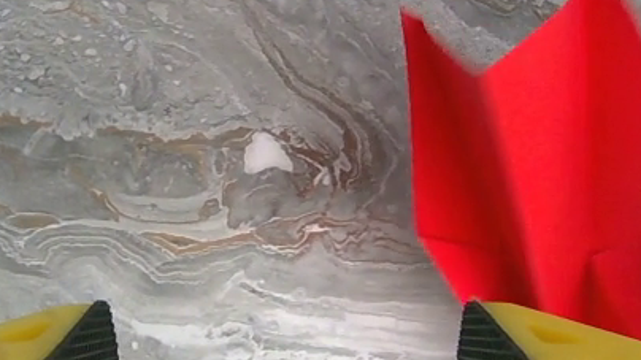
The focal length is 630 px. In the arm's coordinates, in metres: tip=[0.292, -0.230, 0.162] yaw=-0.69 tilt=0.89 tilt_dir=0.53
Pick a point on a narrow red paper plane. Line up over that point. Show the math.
Narrow red paper plane: at (562, 162)
Where the gripper would land: (126, 344)
Error right in the picture ≈ 0.139 m
Error up in the picture ≈ 0.061 m
Picture right, in the arm's axes = (cos(yaw), sin(yaw)) = (cos(-0.69), sin(-0.69)) = (0.771, -0.637)
Picture up, in the arm's axes = (-sin(yaw), cos(yaw)) = (0.637, 0.771)
Move = error right * picture right + error up * picture up = 0.139 * (0.771, -0.637) + 0.061 * (0.637, 0.771) = (0.146, -0.042) m
Goal = tip + move = (0.292, -0.230) + (0.146, -0.042) = (0.438, -0.272) m
Distance to move = sqrt(0.146^2 + (-0.042)^2) = 0.152 m
Lined up already (within 0.02 m)? 0.152 >= 0.02, so no
